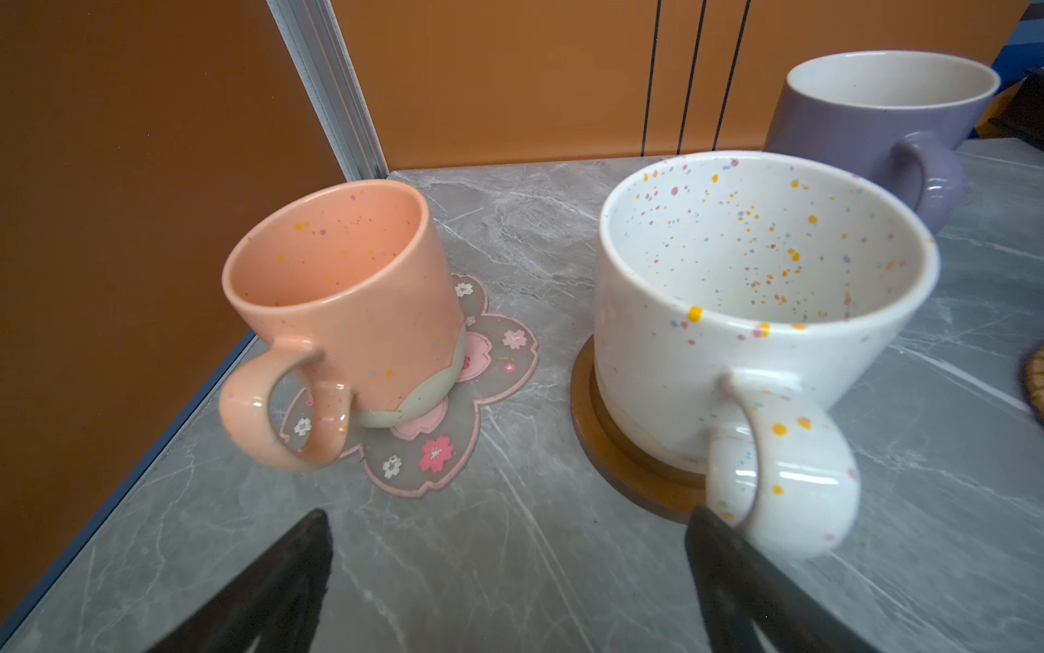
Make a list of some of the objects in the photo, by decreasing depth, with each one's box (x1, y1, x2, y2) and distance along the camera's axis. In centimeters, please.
1. flower-shaped coaster: [279, 275, 538, 497], 19.0 cm
2. white speckled mug: [595, 152, 939, 558], 17.4 cm
3. purple mug: [765, 51, 1000, 233], 17.2 cm
4. peach mug: [220, 180, 467, 471], 17.0 cm
5. round wooden coaster: [570, 337, 706, 523], 15.4 cm

